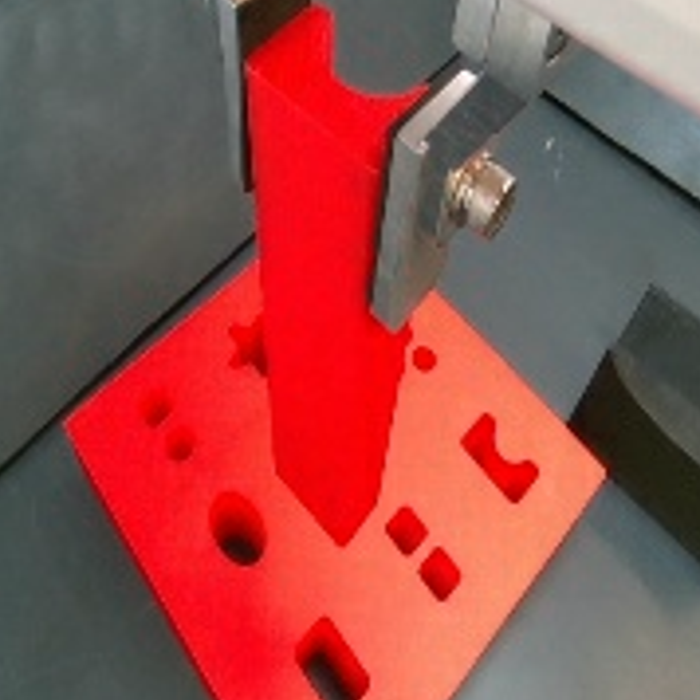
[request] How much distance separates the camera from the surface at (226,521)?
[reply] Roughly 0.361 meters from the viewpoint.
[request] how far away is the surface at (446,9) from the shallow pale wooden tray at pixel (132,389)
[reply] I don't see any shallow pale wooden tray in this image.
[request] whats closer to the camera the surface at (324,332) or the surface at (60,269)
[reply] The surface at (324,332) is nearer the lens.
